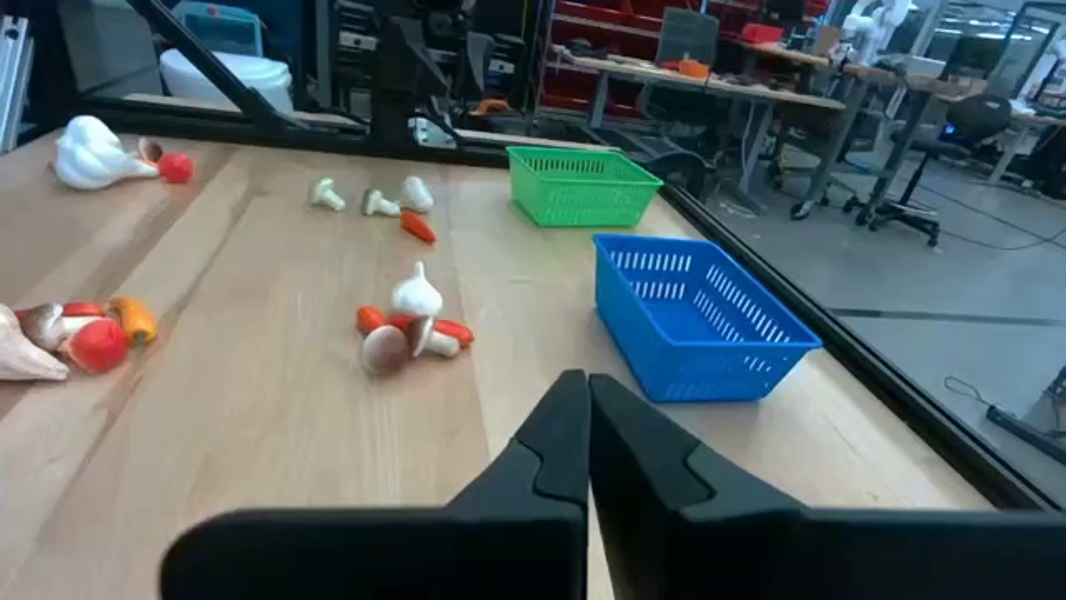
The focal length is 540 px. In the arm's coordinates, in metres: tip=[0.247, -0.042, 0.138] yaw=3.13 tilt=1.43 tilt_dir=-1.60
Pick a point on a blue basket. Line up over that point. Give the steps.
Blue basket: pixel (730, 349)
Spot straight below the gripper: below the image
Offset right in the image ≈ 0.122 m
Offset up in the image ≈ 0.183 m
Image right, in the arm's axes = (cos(yaw), sin(yaw)) = (cos(3.13), sin(3.13)) = (-1.000, 0.012)
Image up, in the arm's axes = (-sin(yaw), cos(yaw)) = (-0.012, -1.000)
Move = offset right × image right + offset up × image up = 0.122 × (-1.000, 0.012) + 0.183 × (-0.012, -1.000) = (-0.124, -0.182) m
New position = tip + move = (0.247, -0.042) + (-0.124, -0.182) = (0.123, -0.224) m
Distance to move = √((-0.124)² + (-0.182)²) = 0.220 m
Lined up to begin with (within 0.02 m)? 0.220 ≥ 0.02, so no
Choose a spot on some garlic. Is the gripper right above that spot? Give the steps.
Garlic: pixel (417, 297)
Spot straight below the gripper: below the image
Offset right in the image ≈ -0.077 m
Offset up in the image ≈ 0.250 m
Image right, in the arm's axes = (cos(yaw), sin(yaw)) = (cos(3.13), sin(3.13)) = (-1.000, 0.012)
Image up, in the arm's axes = (-sin(yaw), cos(yaw)) = (-0.012, -1.000)
Move = offset right × image right + offset up × image up = -0.077 × (-1.000, 0.012) + 0.250 × (-0.012, -1.000) = (0.074, -0.251) m
New position = tip + move = (0.247, -0.042) + (0.074, -0.251) = (0.321, -0.293) m
Distance to move = √(0.074² + (-0.251)²) = 0.262 m
Lined up (within 0.02 m)? 0.262 ≥ 0.02, so no
